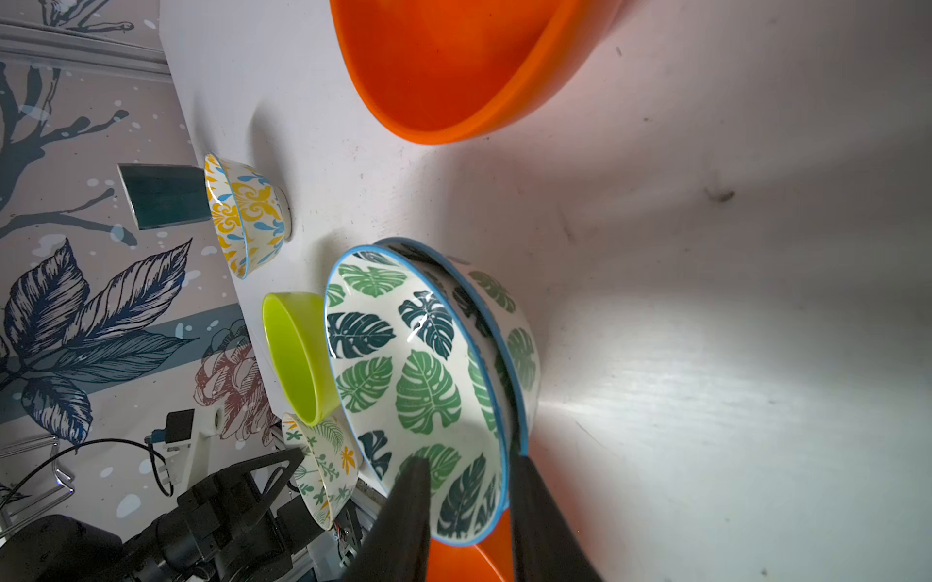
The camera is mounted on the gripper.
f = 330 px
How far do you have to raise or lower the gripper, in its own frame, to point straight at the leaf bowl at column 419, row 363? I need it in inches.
down: 1.4 in

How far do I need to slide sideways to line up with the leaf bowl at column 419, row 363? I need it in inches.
left: 1.2 in

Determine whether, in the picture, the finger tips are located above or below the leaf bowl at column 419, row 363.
below

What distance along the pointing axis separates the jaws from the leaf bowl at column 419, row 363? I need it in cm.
9.2 cm

